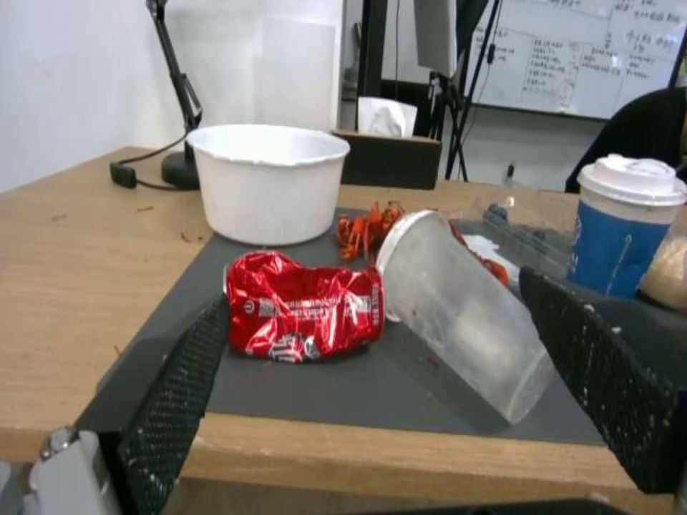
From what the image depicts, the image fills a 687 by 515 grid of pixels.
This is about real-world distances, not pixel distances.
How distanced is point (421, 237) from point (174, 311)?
0.778 ft

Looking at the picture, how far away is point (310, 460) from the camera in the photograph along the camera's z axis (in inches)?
8.62

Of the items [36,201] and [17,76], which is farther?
[17,76]

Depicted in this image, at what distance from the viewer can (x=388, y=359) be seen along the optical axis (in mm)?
300

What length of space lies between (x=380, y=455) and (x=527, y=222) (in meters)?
0.485

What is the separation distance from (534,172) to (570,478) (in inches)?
117.45

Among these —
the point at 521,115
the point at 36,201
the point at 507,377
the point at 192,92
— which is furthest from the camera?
the point at 521,115

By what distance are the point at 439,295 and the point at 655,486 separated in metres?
0.207

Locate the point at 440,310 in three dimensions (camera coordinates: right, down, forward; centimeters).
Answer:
(7.7, 2.9, 27.3)

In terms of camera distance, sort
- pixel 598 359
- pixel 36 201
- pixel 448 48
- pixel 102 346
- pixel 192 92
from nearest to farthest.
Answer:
1. pixel 598 359
2. pixel 102 346
3. pixel 36 201
4. pixel 192 92
5. pixel 448 48

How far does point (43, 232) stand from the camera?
1.458 feet

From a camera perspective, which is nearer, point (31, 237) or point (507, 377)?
point (507, 377)

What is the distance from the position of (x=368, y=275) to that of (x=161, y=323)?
0.633 feet

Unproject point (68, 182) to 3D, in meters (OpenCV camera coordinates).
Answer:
(-0.475, -0.102, 0.596)

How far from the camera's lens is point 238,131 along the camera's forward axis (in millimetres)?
569

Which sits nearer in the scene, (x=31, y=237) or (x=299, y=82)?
(x=31, y=237)

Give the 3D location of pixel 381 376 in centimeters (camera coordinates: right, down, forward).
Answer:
(3.1, 7.0, 28.3)

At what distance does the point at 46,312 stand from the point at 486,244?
530mm

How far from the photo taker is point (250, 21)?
74.0 cm

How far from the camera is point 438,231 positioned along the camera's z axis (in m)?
0.305

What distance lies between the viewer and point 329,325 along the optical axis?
288mm

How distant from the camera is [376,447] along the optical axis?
0.229m

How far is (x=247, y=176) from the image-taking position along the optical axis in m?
0.406
